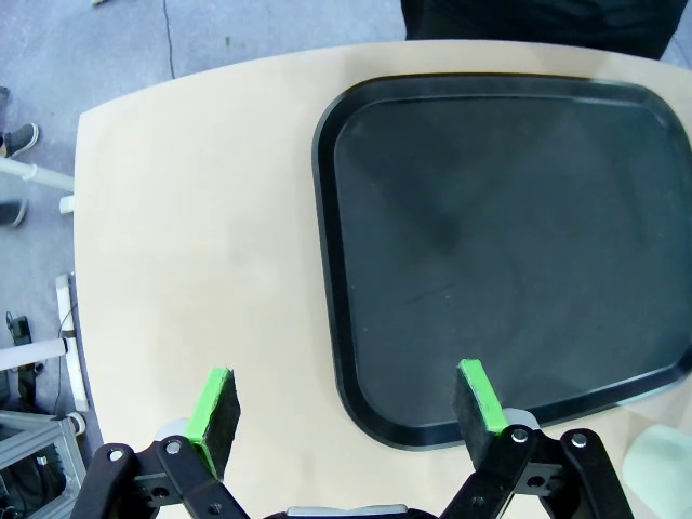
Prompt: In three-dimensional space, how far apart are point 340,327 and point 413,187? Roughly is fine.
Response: Roughly 11 cm in a straight line.

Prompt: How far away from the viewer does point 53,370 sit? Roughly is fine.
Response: That's 120 cm.

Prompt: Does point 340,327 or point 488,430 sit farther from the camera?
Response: The farther one is point 340,327.

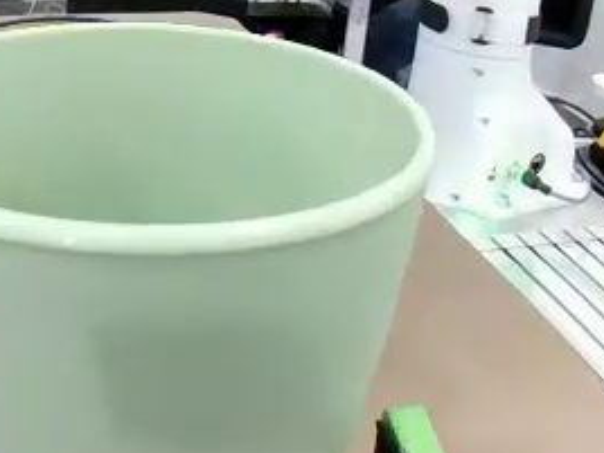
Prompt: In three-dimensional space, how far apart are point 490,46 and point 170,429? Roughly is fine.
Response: Roughly 68 cm in a straight line.

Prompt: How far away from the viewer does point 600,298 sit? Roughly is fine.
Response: That's 69 cm.

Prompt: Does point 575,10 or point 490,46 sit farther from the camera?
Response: The farther one is point 575,10.

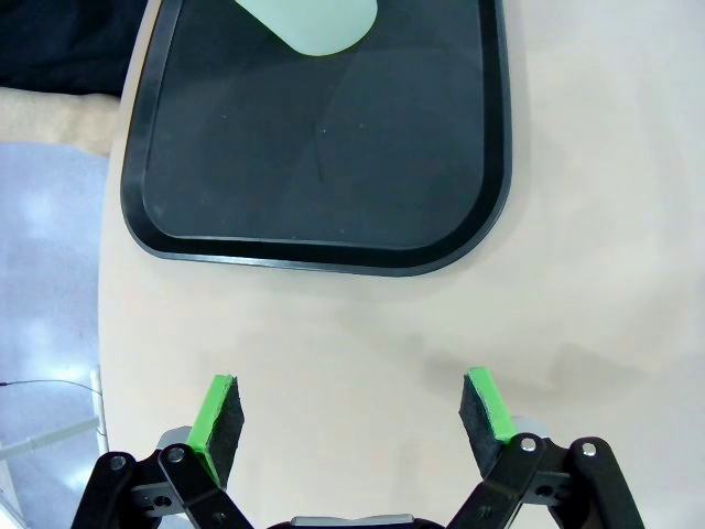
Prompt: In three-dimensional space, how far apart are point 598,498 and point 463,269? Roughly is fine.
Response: Roughly 15 cm in a straight line.

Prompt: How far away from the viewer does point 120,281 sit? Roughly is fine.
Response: That's 28 cm.

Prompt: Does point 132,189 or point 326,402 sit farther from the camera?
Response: The farther one is point 132,189.

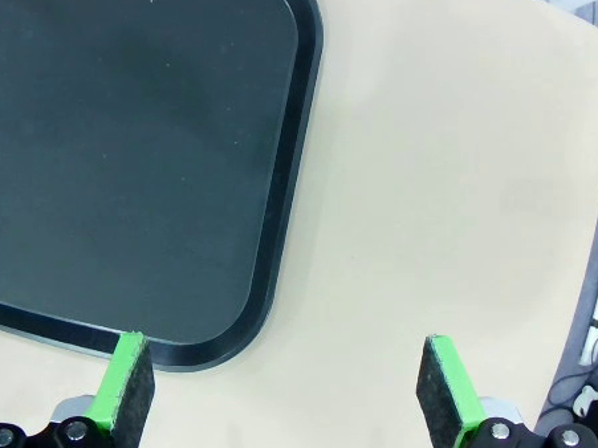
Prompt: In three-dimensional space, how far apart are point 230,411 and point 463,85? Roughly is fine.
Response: Roughly 28 cm in a straight line.

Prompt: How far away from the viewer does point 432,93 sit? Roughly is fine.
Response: That's 30 cm.

